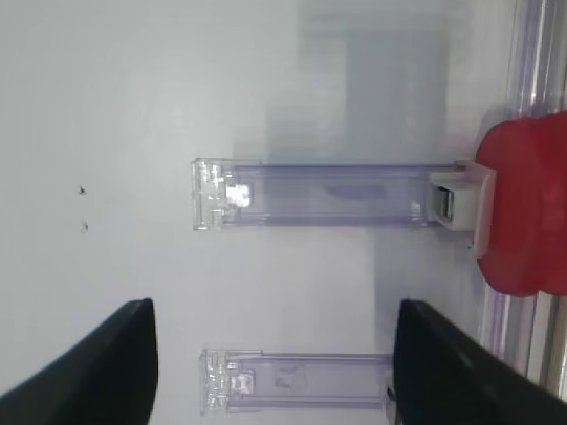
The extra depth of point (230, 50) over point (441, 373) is 171 millimetres.
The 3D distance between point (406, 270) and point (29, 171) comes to 215 millimetres.
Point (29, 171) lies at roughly 279 millimetres from the camera.
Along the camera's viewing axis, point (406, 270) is 294 millimetres out.
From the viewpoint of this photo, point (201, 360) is 307 millimetres away.
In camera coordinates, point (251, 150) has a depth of 276 millimetres.
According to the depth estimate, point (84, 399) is 79 millimetres from the camera.
